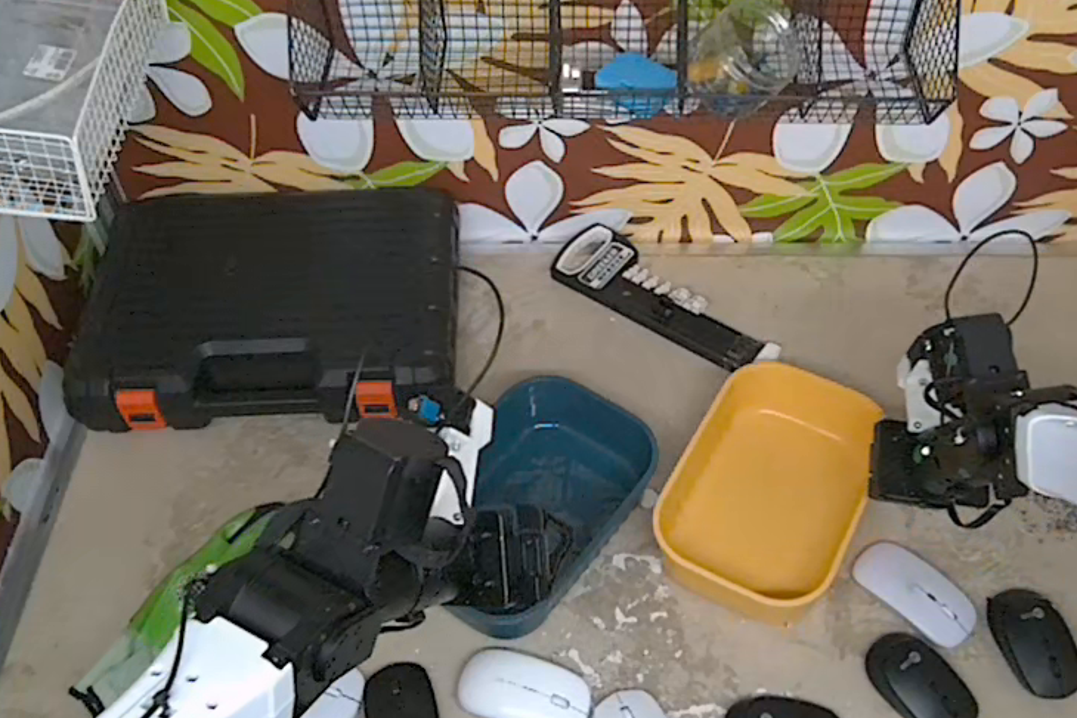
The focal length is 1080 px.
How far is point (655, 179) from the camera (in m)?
1.190
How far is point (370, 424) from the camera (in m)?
0.647
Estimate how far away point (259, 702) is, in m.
0.531
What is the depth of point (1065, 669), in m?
0.901
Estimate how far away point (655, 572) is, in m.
0.977
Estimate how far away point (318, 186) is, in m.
1.205
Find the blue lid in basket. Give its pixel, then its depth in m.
(641, 86), 0.954 m
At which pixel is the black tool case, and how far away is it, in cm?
(220, 302), 108.9 cm
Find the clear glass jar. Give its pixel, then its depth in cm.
(743, 64), 89.1 cm
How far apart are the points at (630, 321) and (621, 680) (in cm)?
40.1
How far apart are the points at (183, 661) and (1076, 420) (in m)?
0.544
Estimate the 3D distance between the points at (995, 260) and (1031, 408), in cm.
55.6
